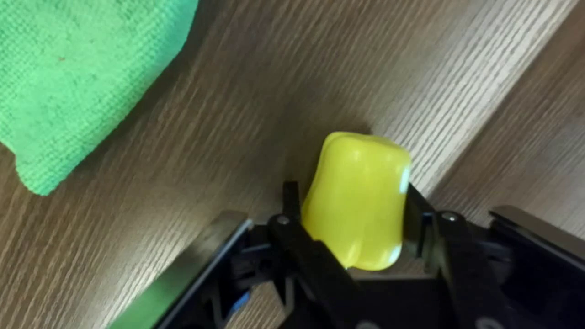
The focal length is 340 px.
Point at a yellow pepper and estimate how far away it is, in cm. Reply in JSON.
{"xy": [358, 201], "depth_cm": 14.4}
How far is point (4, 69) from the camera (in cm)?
12.9
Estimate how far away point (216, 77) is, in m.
0.146
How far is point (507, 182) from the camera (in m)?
0.195
